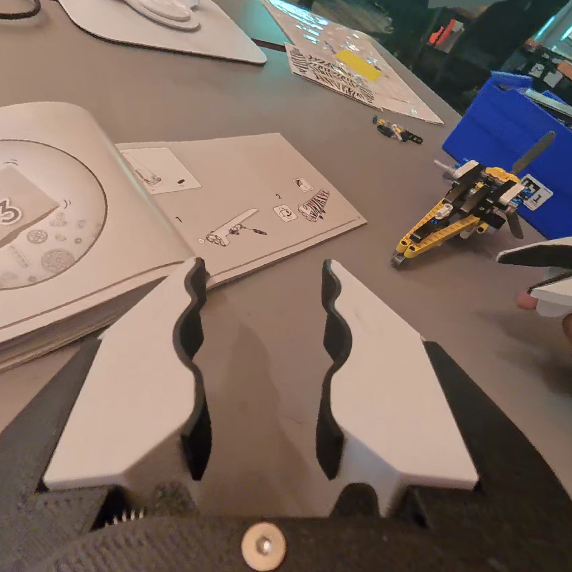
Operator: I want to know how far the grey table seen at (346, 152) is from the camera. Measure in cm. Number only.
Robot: 41
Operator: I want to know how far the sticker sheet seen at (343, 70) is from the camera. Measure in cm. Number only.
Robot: 58
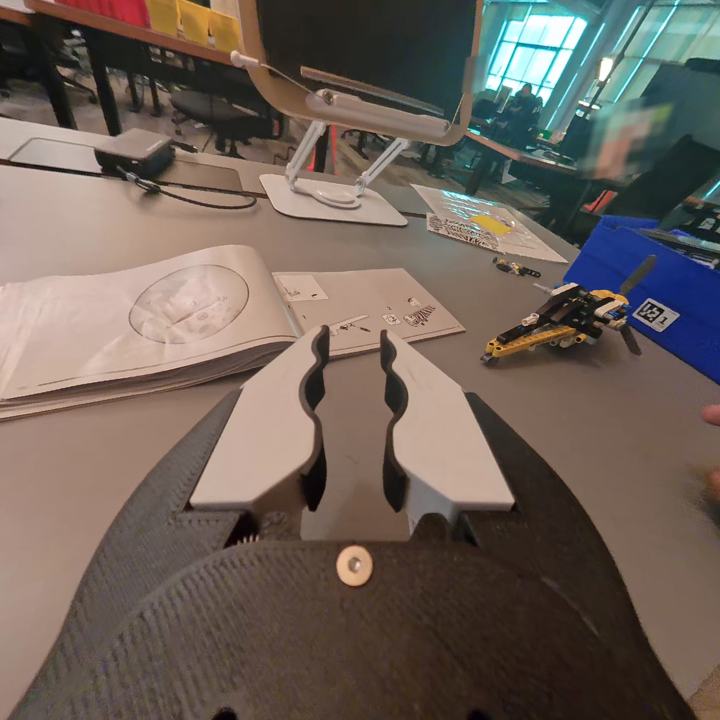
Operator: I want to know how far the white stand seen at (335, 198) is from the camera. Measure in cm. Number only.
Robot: 49
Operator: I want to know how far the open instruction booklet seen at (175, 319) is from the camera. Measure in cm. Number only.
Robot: 22
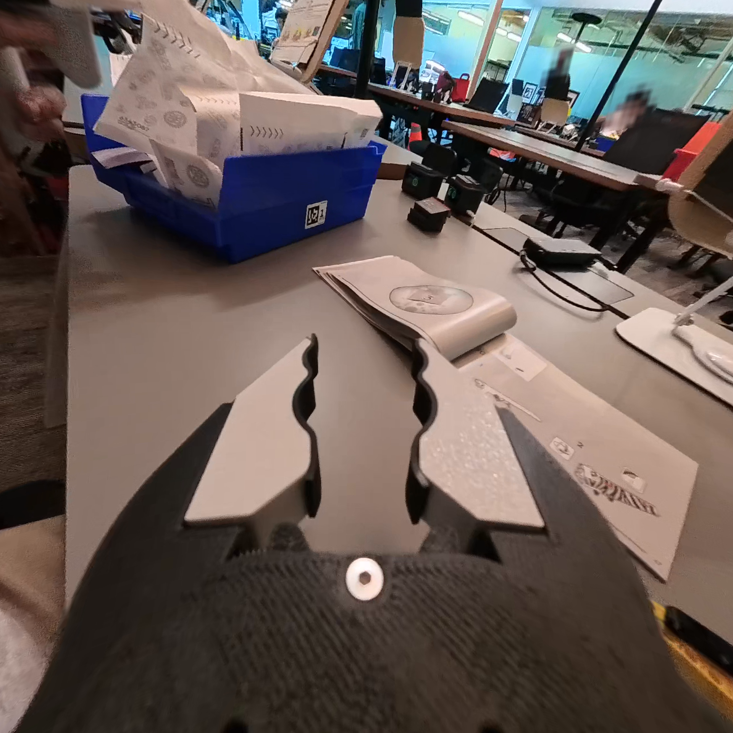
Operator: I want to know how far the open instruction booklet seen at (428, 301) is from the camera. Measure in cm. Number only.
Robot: 31
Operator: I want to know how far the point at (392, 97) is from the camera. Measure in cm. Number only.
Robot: 238
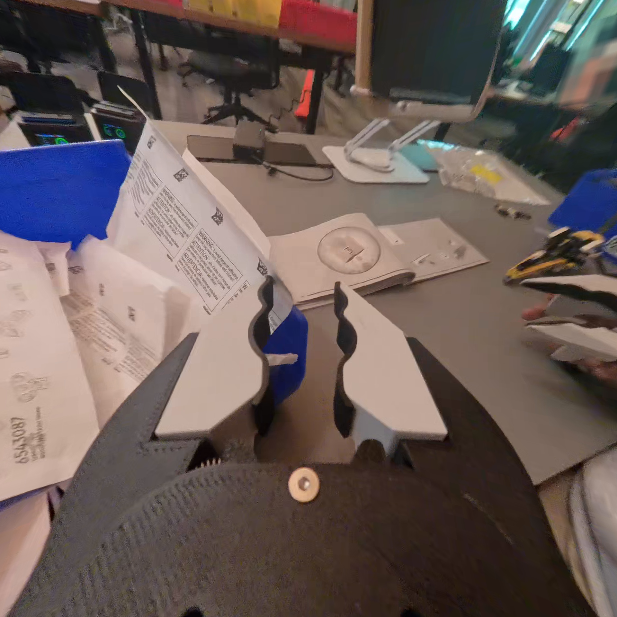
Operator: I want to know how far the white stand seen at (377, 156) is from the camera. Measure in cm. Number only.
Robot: 62
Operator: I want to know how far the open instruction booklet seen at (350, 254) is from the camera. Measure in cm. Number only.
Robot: 35
